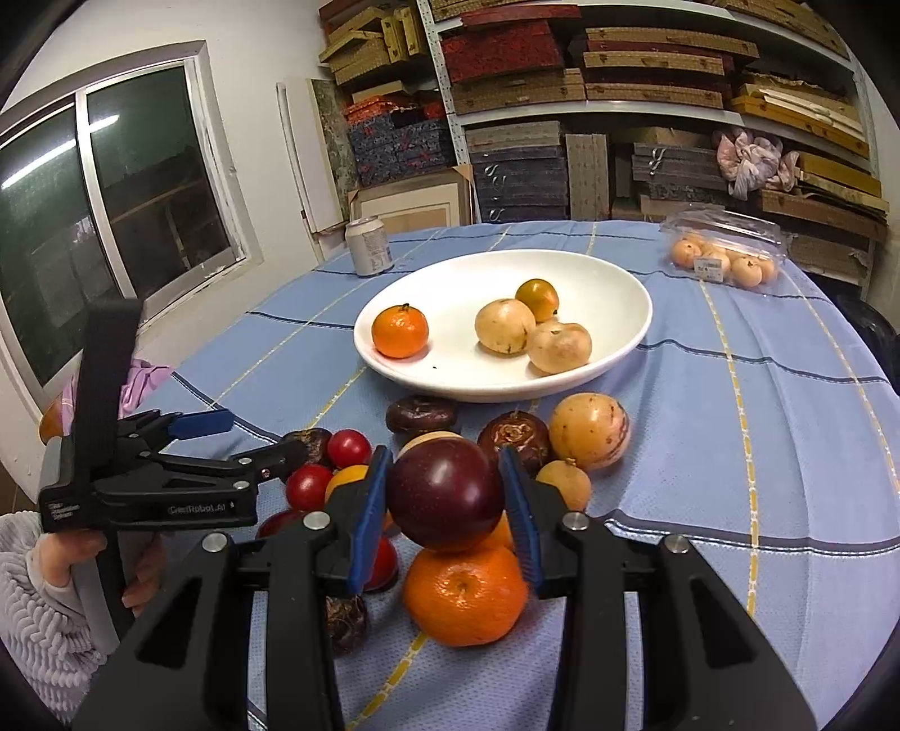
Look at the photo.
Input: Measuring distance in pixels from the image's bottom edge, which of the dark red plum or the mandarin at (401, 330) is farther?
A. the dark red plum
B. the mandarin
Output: B
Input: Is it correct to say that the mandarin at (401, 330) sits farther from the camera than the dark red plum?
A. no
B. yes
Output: B
